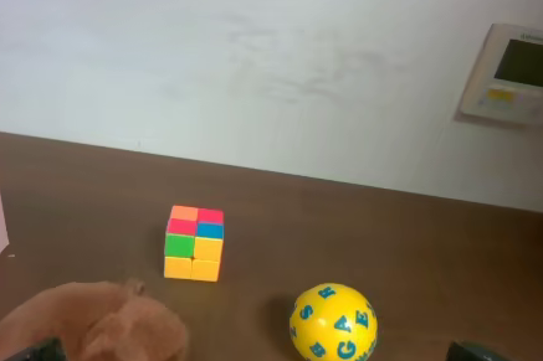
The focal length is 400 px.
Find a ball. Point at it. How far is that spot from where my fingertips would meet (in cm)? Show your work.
Where the fingertips would meet: at (260, 359), depth ≈ 9.5 cm
Ball: at (332, 319), depth ≈ 27.8 cm
Ahead = object depth − fingertip depth = 27.8 − 9.5 = 18.3 cm
Right of the fingertips ≈ 4.9 cm
Down from the fingertips ≈ 4.0 cm
Total distance = √(ahead² + right² + down²) = √(18.3² + 4.9² + 4.0²) = 19.4 cm
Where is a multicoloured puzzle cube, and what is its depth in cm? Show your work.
Pixel: (194, 232)
Edges: (190, 278), (197, 209)
Size in the image = √((197 − 190)² + (278 − 209)²) = 69 px
True size ≈ 6.4 cm
Distance = focal length × true size ÷ size in the image = 400 × 6.4 ÷ 69 = 37.1 cm
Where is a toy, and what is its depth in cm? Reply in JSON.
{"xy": [122, 335], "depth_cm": 22.7}
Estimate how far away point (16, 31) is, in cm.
51.9
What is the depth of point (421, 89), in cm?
57.7
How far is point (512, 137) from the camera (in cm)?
61.9
